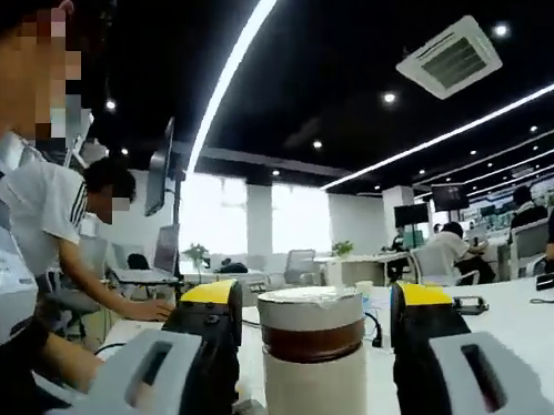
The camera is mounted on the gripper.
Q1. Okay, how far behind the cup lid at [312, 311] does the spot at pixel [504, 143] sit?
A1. around 3.31 m

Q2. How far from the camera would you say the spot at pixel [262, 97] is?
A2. around 2.85 m

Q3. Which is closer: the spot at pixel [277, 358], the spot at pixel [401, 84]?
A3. the spot at pixel [277, 358]

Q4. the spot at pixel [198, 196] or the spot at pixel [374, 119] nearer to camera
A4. the spot at pixel [374, 119]

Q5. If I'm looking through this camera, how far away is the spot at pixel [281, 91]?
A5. around 2.75 m

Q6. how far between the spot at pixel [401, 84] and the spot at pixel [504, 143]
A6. around 3.88 m

